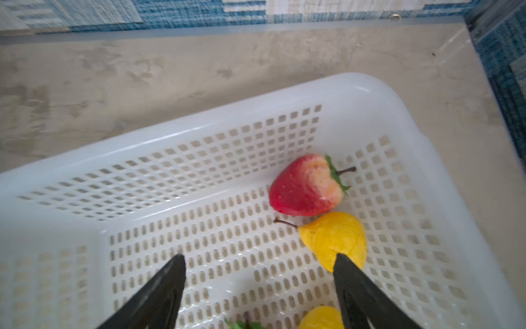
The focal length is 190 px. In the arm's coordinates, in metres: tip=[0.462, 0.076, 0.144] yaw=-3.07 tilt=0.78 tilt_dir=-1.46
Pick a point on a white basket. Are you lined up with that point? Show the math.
White basket: at (161, 191)
Where the gripper would land if it went straight down: (261, 245)
Error right in the image ≈ -0.101 m
Error up in the image ≈ 0.051 m
Image right, in the arm's axes = (cos(yaw), sin(yaw)) = (cos(-3.07), sin(-3.07)) = (-0.997, -0.072)
Image up, in the arm's axes = (-sin(yaw), cos(yaw)) = (0.072, -0.997)
Move = error right × image right + error up × image up = -0.101 × (-0.997, -0.072) + 0.051 × (0.072, -0.997) = (0.104, -0.044) m
Target = tip + move = (0.462, 0.076) + (0.104, -0.044) = (0.566, 0.032) m
Length of the move = √(0.104² + (-0.044)²) = 0.113 m
Lined up (within 0.02 m)? 0.113 ≥ 0.02, so no
